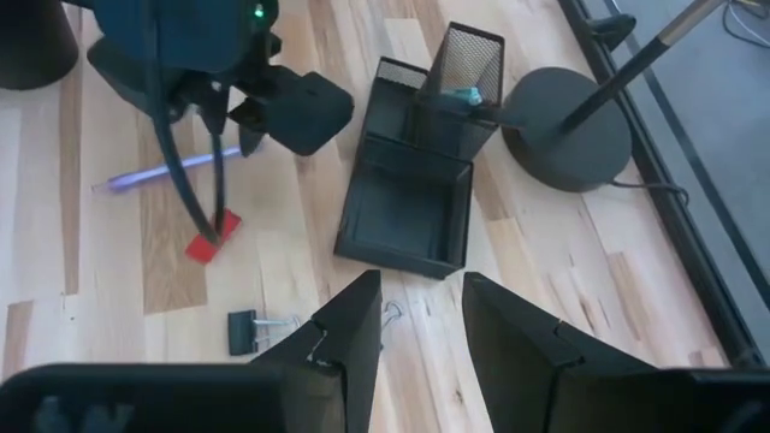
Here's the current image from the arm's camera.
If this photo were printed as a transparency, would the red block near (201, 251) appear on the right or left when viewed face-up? left
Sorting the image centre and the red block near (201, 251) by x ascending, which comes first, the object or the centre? the object
